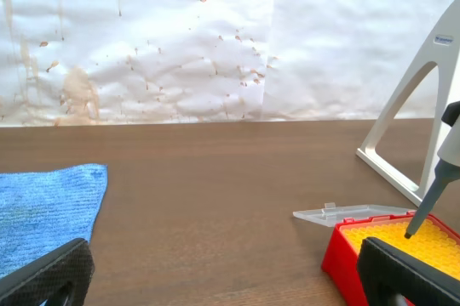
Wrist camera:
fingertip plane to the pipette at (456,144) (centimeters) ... 14
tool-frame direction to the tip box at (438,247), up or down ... down
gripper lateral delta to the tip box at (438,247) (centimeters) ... right by 20
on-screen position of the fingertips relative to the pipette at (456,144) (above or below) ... below
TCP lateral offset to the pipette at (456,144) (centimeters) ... right by 18
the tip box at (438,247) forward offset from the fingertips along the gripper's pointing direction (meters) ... 0.14
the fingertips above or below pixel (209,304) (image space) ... above
